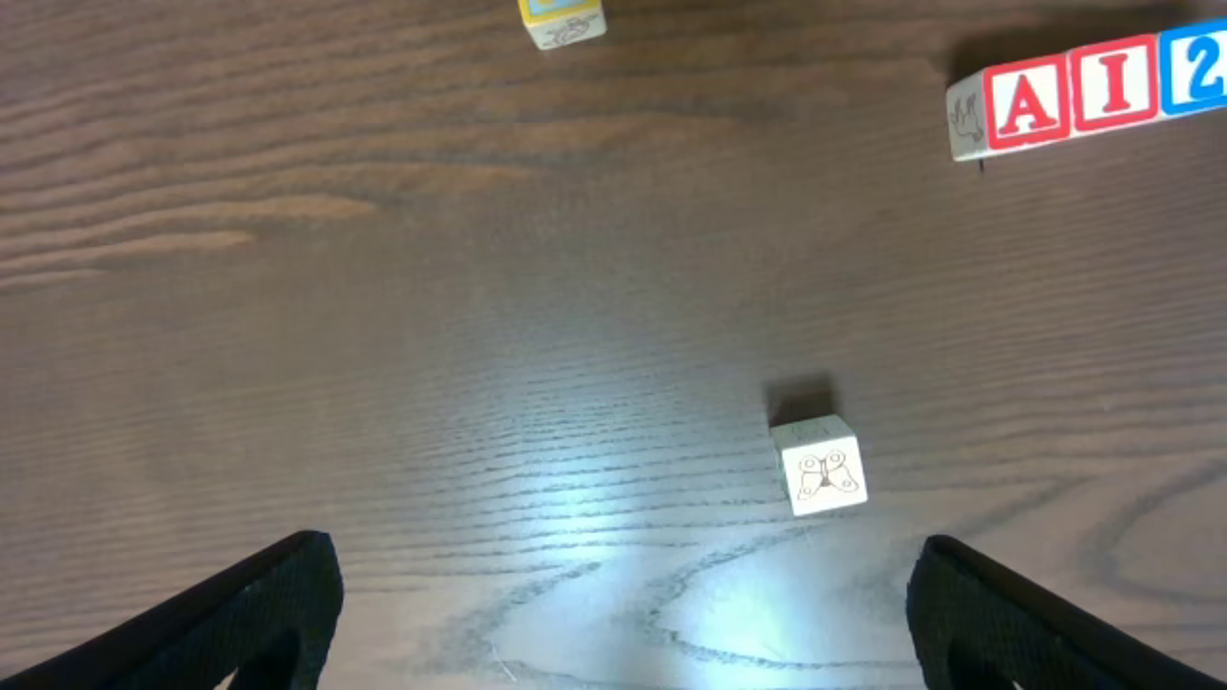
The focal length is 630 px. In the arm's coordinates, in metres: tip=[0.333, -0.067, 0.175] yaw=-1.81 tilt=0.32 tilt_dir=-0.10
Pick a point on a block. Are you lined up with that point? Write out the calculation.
Block: pixel (815, 441)
Where the gripper would land: (635, 365)
Gap right in the image ≈ 0.073 m
Gap up in the image ≈ -0.024 m
Image right, in the arm's axes = (cos(yaw), sin(yaw)) = (cos(-1.81), sin(-1.81)) = (-0.237, -0.972)
Image up, in the arm's axes = (-sin(yaw), cos(yaw)) = (0.972, -0.237)
Move = gap right × image right + gap up × image up = 0.073 × (-0.237, -0.972) + (-0.024) × (0.972, -0.237) = (-0.041, -0.065) m
Target = tip + move = (0.333, -0.067) + (-0.041, -0.065) = (0.292, -0.132) m
Distance to move = √((-0.041)² + (-0.065)²) = 0.077 m
Lined up (within 0.02 m)? 0.077 ≥ 0.02, so no
